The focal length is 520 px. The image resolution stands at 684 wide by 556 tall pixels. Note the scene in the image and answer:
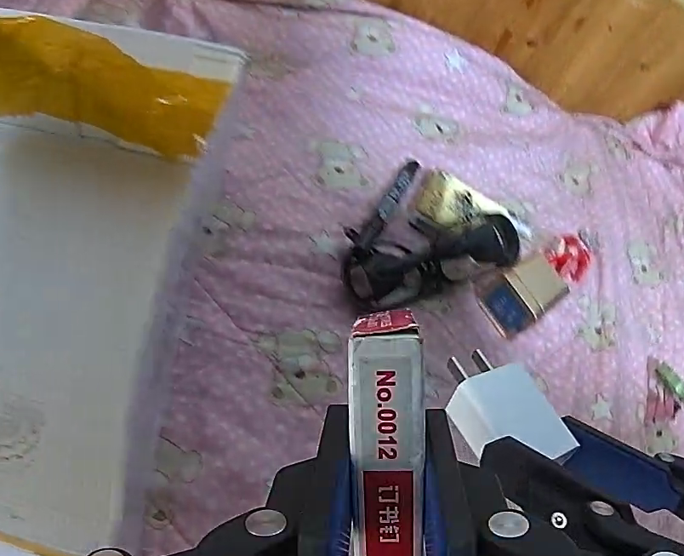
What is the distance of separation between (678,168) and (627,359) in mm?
324

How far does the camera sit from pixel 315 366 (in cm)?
35.4

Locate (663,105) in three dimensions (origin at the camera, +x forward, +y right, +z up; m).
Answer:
(0.562, 0.414, 0.230)

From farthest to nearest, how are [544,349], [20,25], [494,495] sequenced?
[544,349] → [20,25] → [494,495]

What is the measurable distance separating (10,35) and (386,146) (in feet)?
1.115

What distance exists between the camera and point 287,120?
0.450m

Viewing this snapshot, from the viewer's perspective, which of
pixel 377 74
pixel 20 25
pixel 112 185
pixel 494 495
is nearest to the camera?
pixel 494 495

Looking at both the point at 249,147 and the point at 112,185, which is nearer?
the point at 112,185

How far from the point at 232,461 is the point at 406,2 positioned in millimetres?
483

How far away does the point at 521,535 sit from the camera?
0.231 ft

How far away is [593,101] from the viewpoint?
0.586m

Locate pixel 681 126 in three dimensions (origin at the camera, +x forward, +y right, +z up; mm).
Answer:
(537, 423, 195)

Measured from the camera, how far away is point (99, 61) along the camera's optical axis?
313 mm

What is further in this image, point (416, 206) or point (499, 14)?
point (499, 14)

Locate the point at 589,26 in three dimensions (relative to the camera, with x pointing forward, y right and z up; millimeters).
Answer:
(495, 274, 288)

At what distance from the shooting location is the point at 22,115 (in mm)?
356

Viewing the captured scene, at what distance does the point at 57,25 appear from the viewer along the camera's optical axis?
0.931 ft

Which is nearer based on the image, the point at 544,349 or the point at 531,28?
the point at 544,349

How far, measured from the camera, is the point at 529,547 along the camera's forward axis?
0.220ft

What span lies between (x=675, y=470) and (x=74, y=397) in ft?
1.059

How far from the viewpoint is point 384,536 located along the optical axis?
0.316 feet

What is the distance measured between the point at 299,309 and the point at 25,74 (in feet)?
0.911

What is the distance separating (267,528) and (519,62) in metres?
0.609
